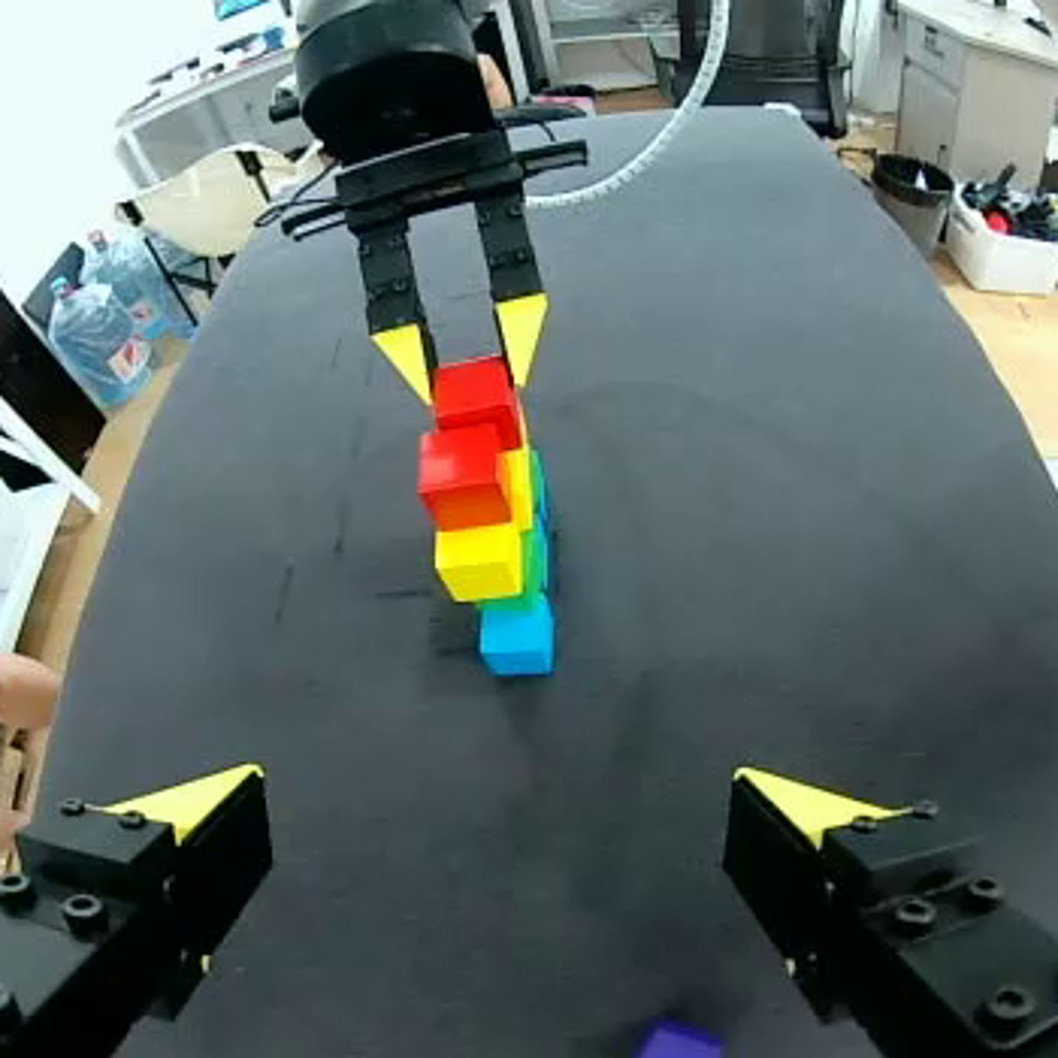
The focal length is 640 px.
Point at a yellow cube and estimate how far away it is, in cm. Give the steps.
Location: (482, 560)
Edge pixels: (436, 560), (521, 560)
Apparent size = 521 - 436 = 85 px
Physical size ~ 3.3 cm
Distance from the camera = focal length * physical size / apparent size = 640 * 3.3 / 85 = 24.8 cm
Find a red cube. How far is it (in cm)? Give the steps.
Location: (476, 394)
Edge pixels: (438, 414), (515, 401)
Apparent size = sqrt((515 - 438)**2 + (414 - 401)**2) = 78 px
Physical size ~ 3.2 cm
Distance from the camera = focal length * physical size / apparent size = 640 * 3.2 / 78 = 26.3 cm
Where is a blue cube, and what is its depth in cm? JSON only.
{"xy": [515, 630], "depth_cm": 29.4}
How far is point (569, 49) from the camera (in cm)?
205.6
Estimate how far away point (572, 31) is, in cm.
199.3
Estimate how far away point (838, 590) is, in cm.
29.8
